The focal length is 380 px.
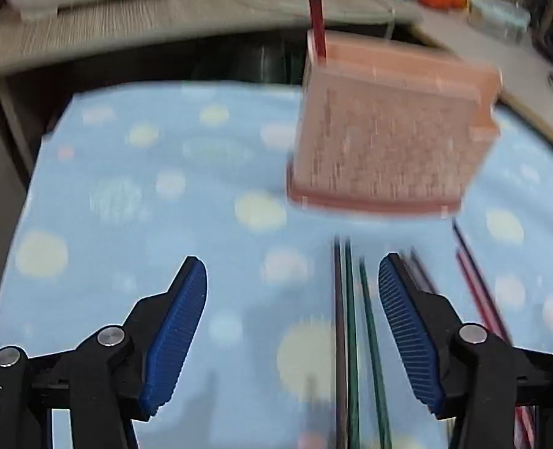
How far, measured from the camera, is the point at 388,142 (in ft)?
0.963

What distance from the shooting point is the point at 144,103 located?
1.427ft

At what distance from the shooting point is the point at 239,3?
0.536 metres

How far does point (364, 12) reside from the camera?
57.1cm

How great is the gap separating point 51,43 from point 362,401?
55.3 centimetres

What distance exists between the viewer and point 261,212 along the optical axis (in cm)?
34.3

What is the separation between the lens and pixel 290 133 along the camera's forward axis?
42.1cm

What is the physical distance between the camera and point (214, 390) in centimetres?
23.8

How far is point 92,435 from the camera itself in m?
0.054

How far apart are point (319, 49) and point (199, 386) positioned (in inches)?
9.75

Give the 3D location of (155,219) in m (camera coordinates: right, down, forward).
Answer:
(-0.107, -0.002, 0.324)

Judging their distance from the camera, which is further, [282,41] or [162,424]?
[282,41]

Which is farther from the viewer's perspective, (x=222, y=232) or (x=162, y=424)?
(x=222, y=232)

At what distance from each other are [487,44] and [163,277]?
2.456 ft

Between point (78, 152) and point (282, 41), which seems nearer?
point (78, 152)

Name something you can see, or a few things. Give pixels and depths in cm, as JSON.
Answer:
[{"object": "green chopsticks", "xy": [353, 377], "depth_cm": 25.1}, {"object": "pink utensil basket", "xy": [388, 139], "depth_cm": 29.2}, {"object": "tabletop", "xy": [143, 207], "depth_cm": 33.1}]

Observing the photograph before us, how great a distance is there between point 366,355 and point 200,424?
0.128 metres

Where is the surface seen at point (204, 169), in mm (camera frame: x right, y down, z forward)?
(-73, -54, 371)
